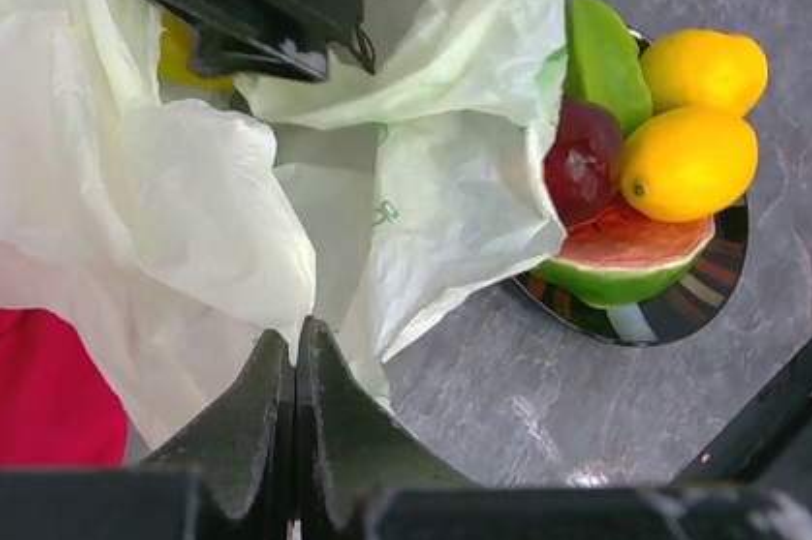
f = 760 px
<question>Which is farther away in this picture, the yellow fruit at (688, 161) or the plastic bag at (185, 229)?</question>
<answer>the yellow fruit</answer>
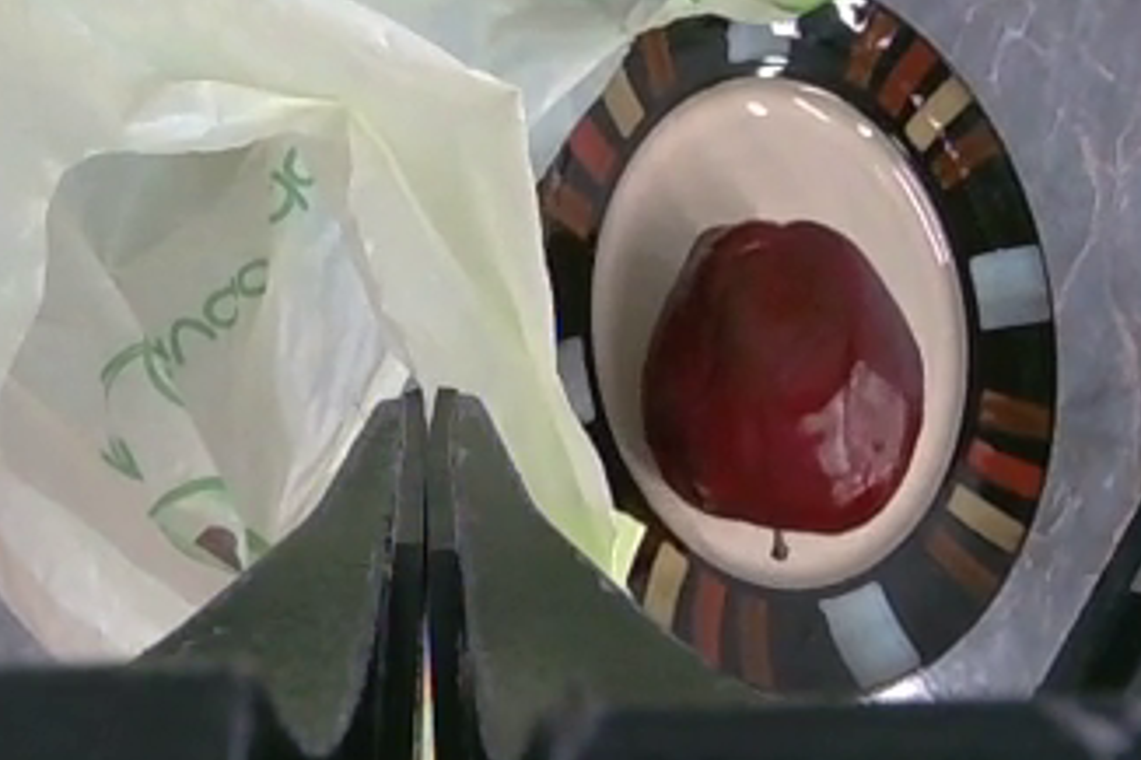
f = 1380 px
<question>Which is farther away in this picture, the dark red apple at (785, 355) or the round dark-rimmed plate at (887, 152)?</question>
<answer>the round dark-rimmed plate</answer>
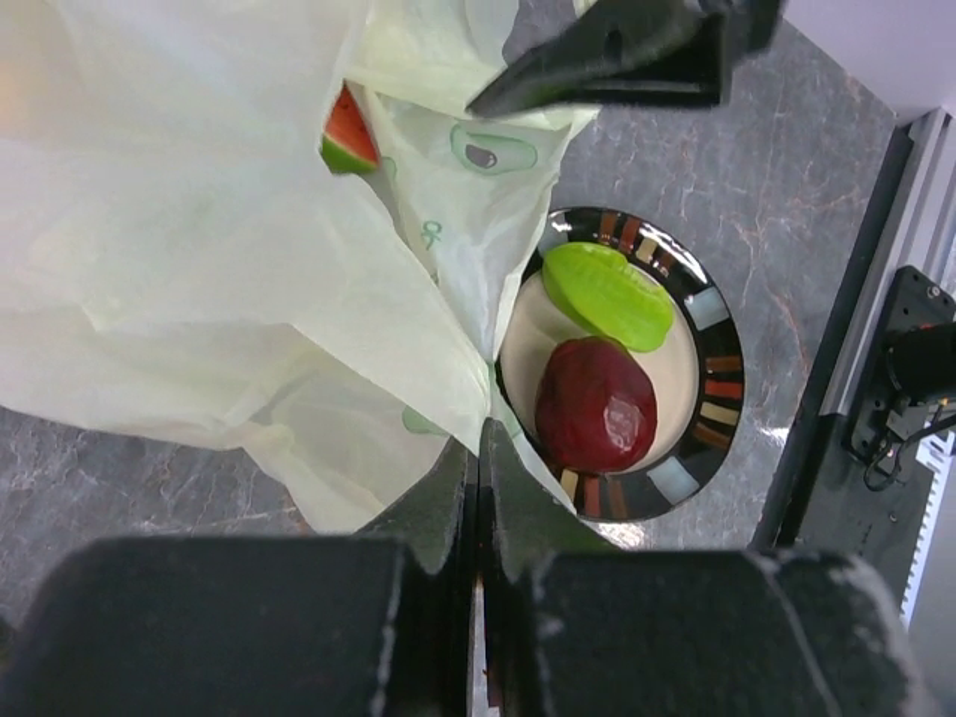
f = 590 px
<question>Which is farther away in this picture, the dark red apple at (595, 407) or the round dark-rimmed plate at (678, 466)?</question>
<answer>the round dark-rimmed plate</answer>
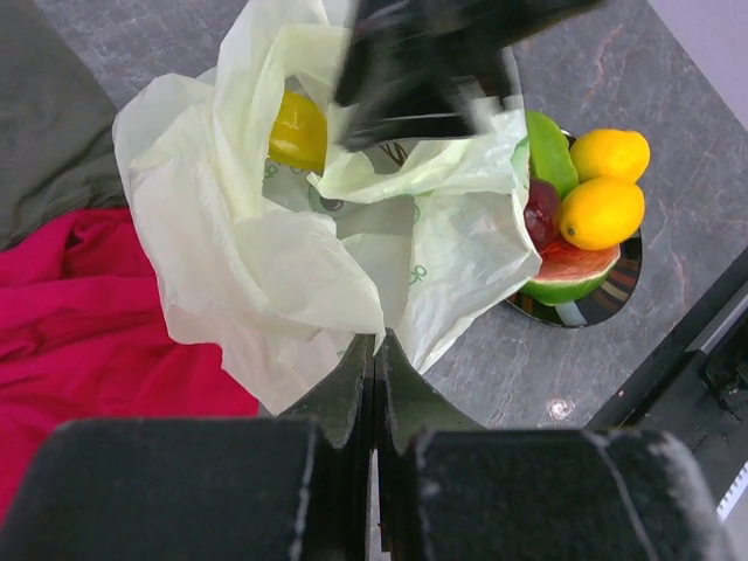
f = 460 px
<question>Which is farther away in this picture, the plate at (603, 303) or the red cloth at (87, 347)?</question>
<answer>the plate</answer>
